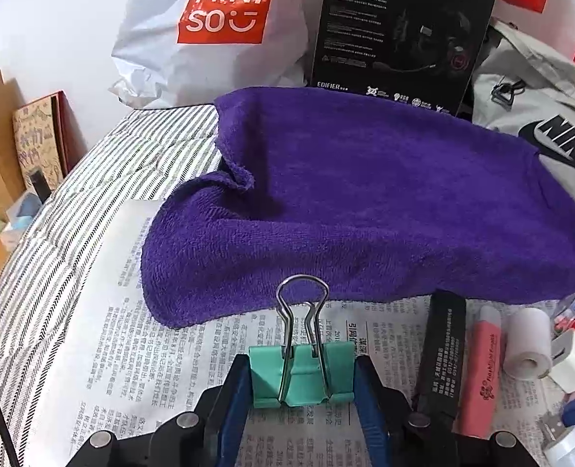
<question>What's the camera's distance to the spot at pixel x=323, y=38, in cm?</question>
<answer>31.6 centimetres.</answer>
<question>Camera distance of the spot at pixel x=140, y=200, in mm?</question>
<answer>196 millimetres.</answer>
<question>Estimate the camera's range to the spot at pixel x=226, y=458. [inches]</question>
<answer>2.3 inches.</answer>
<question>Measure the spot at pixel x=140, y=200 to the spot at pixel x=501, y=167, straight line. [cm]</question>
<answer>36.2 centimetres.</answer>
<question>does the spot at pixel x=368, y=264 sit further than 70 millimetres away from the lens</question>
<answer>Yep.</answer>
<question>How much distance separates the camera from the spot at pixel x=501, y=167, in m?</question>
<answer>0.277 metres.</answer>
